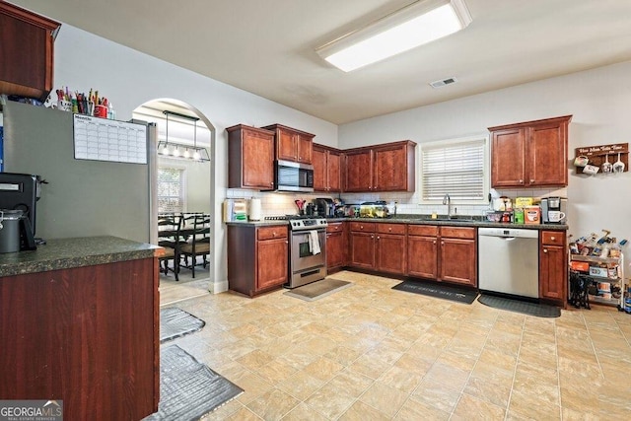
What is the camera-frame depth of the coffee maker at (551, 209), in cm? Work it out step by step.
Edges: (553, 196), (553, 223)
Physical size across the line of sight ≈ 33.1 cm
Size in the image = 223 − 196 = 27 px
Focal length ≈ 290 px
Depth = focal length × physical size / size in the image = 290 × 33.1 / 27 = 355.5 cm
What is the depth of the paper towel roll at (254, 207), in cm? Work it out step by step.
Edges: (255, 197), (255, 220)
Physical size across the line of sight ≈ 33.9 cm
Size in the image = 220 − 197 = 23 px
Depth = focal length × physical size / size in the image = 290 × 33.9 / 23 = 427.4 cm
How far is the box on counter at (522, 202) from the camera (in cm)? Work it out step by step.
Edges: (514, 202), (533, 202)
Physical size across the line of sight ≈ 25.3 cm
Size in the image = 533 − 514 = 19 px
Depth = focal length × physical size / size in the image = 290 × 25.3 / 19 = 386.2 cm
